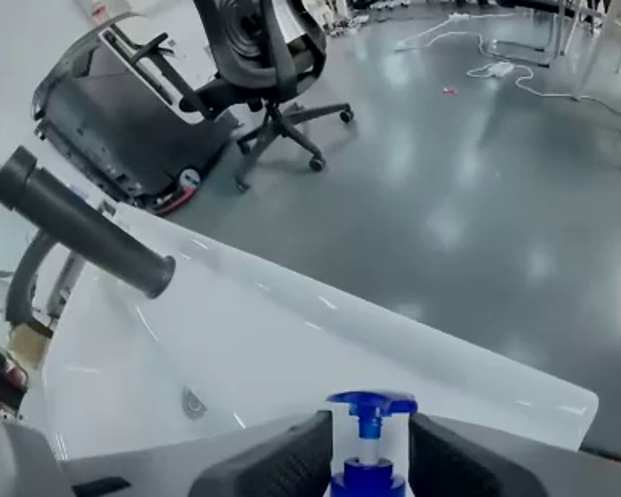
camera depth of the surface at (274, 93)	33.5 in.
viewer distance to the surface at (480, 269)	21.9 in.
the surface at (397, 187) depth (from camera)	32.8 in.
